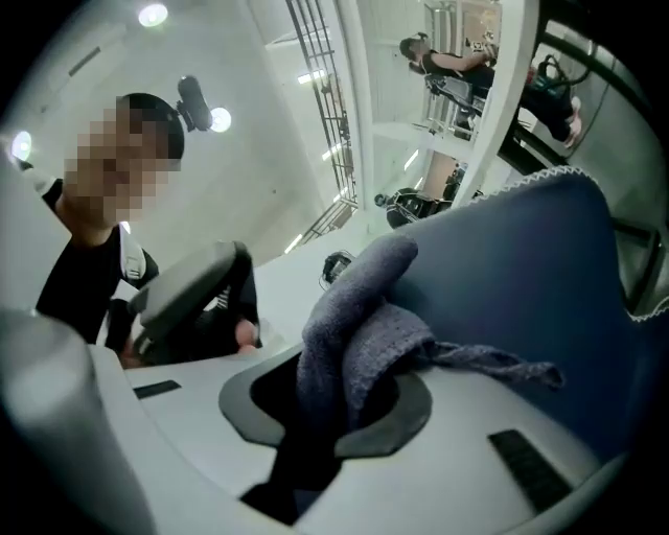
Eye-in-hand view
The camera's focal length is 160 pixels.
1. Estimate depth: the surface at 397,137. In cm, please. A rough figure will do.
around 215 centimetres
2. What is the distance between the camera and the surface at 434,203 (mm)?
around 1570 millimetres
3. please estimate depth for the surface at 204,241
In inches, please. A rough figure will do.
around 168 inches
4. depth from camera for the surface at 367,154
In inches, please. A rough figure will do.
around 113 inches
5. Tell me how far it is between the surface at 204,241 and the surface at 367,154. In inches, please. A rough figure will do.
around 211 inches
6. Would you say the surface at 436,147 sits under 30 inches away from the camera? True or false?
false
